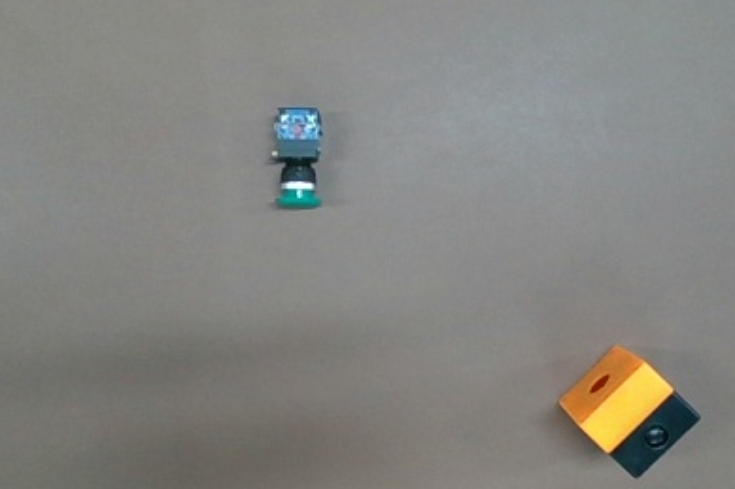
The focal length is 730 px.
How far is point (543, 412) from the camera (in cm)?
64.5
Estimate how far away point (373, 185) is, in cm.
61.8
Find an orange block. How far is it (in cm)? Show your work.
Pixel: (618, 395)
Edge pixels: (582, 429), (647, 365)
Size in the image = √((647 - 582)² + (429 - 365)²) = 91 px
Actual size ≈ 6.9 cm
Distance = focal length · actual size / size in the image = 730 · 6.9 / 91 = 55.4 cm
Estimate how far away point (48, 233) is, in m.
0.631
